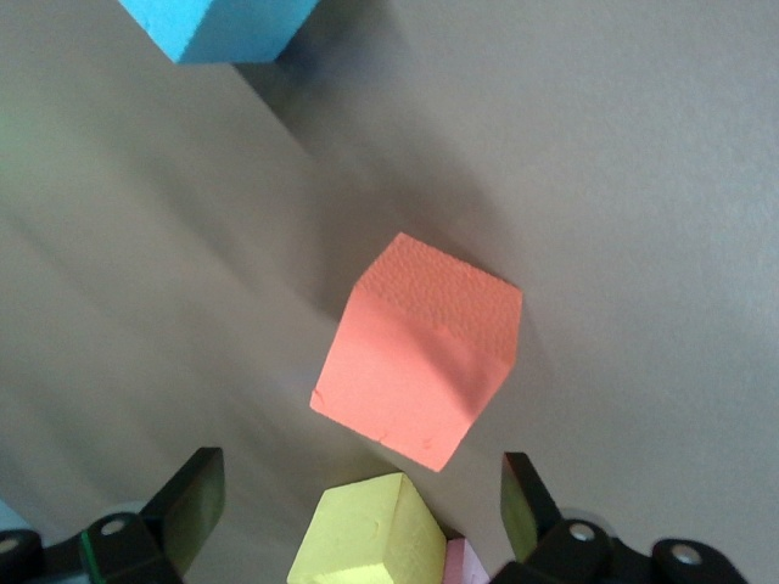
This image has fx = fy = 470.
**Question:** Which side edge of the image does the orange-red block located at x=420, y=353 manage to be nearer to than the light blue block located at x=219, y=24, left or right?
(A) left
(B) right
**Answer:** B

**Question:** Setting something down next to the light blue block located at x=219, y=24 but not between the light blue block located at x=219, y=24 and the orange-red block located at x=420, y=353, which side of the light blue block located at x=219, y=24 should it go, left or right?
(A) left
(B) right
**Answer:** A

